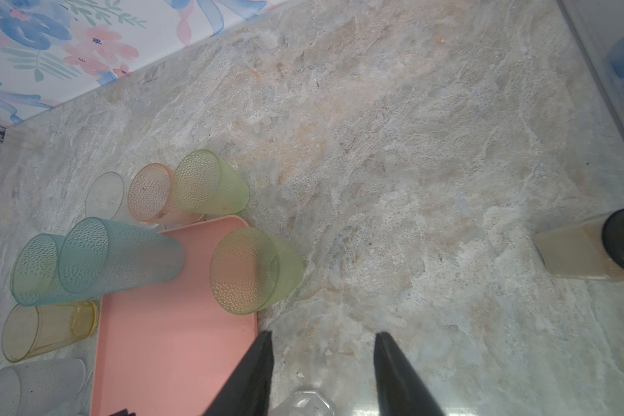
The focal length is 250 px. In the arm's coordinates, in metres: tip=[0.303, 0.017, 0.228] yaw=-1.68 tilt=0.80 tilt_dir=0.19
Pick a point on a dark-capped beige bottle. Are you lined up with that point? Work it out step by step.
Dark-capped beige bottle: pixel (623, 245)
Going straight down, the gripper lands at: (375, 300)
Error right in the picture ≈ 0.170 m
Error up in the picture ≈ 0.041 m
Picture right, in the arm's axes = (cos(yaw), sin(yaw)) = (cos(-1.68), sin(-1.68)) = (-0.109, -0.994)
Picture up, in the arm's axes = (-sin(yaw), cos(yaw)) = (0.994, -0.109)
Move = error right · picture right + error up · picture up = 0.170 · (-0.109, -0.994) + 0.041 · (0.994, -0.109) = (0.022, -0.173) m
Goal = tip + move = (0.303, 0.017) + (0.022, -0.173) = (0.325, -0.156) m
Length of the move = √(0.022² + (-0.173)²) = 0.174 m
Lined up (within 0.02 m)? 0.174 ≥ 0.02, so no
